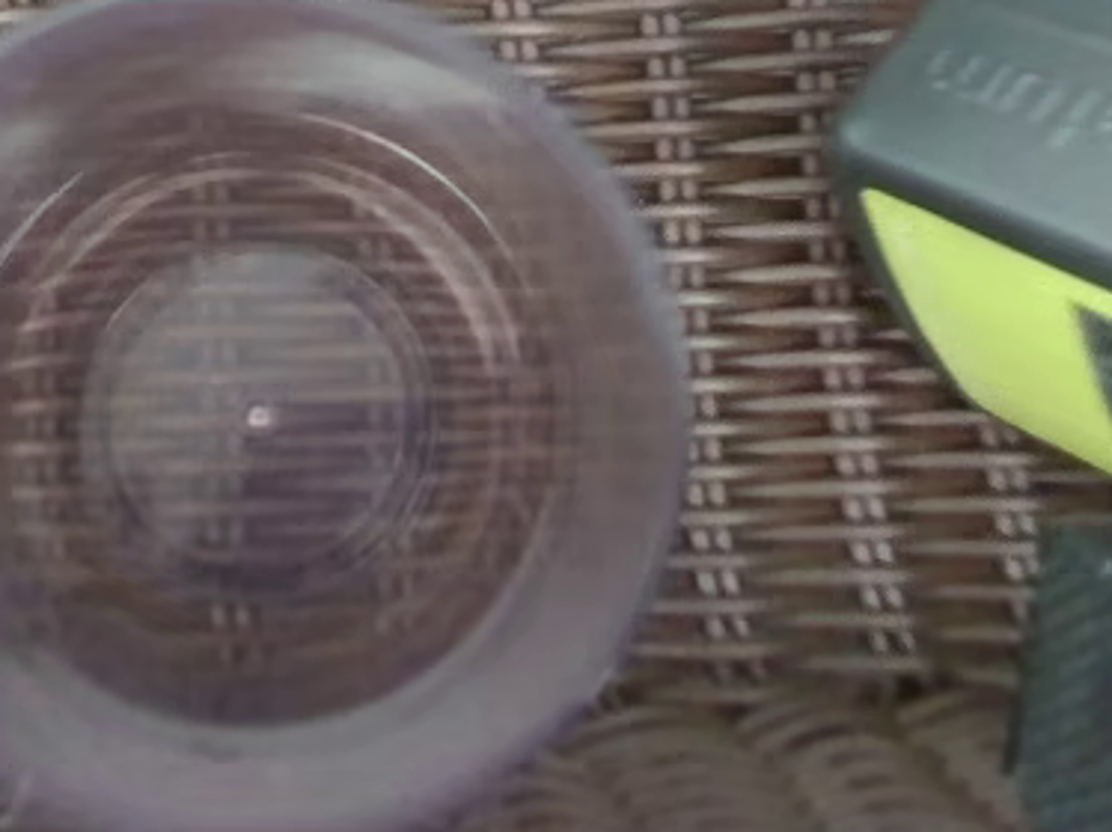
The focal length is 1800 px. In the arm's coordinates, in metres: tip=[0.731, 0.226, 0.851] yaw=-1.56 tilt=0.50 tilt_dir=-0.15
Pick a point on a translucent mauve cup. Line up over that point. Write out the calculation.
Translucent mauve cup: pixel (230, 402)
Where the gripper would land: (356, 465)
Gap right in the image ≈ -0.016 m
Gap up in the image ≈ 0.008 m
Image right, in the arm's axes = (cos(yaw), sin(yaw)) = (cos(-1.56), sin(-1.56)) = (0.011, -1.000)
Image up, in the arm's axes = (-sin(yaw), cos(yaw)) = (1.000, 0.011)
Move = gap right × image right + gap up × image up = -0.016 × (0.011, -1.000) + 0.008 × (1.000, 0.011) = (0.008, 0.016) m
Goal = tip + move = (0.731, 0.226) + (0.008, 0.016) = (0.739, 0.242) m
Distance to move = √(0.008² + 0.016²) = 0.018 m
Lined up before the move (within 0.02 m)? 0.018 < 0.02, so yes
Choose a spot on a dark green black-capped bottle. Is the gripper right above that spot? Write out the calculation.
Dark green black-capped bottle: pixel (1092, 254)
Where the gripper would land: (356, 465)
Gap right in the image ≈ 0.073 m
Gap up in the image ≈ 0.024 m
Image right, in the arm's axes = (cos(yaw), sin(yaw)) = (cos(-1.56), sin(-1.56)) = (0.011, -1.000)
Image up, in the arm's axes = (-sin(yaw), cos(yaw)) = (1.000, 0.011)
Move = gap right × image right + gap up × image up = 0.073 × (0.011, -1.000) + 0.024 × (1.000, 0.011) = (0.025, -0.073) m
Goal = tip + move = (0.731, 0.226) + (0.025, -0.073) = (0.756, 0.153) m
Distance to move = √(0.025² + (-0.073)²) = 0.077 m
Lined up (within 0.02 m)? 0.077 ≥ 0.02, so no
